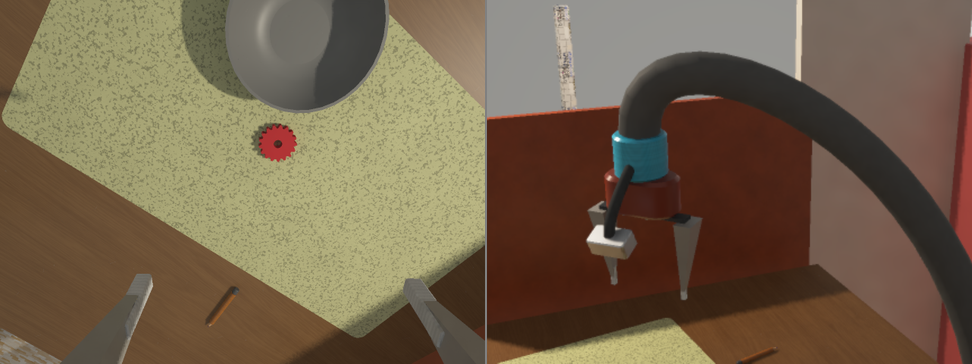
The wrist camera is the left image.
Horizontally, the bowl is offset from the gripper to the right.
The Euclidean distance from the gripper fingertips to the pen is 37 cm.
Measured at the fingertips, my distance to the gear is 25 cm.
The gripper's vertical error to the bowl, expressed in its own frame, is 9 cm up.
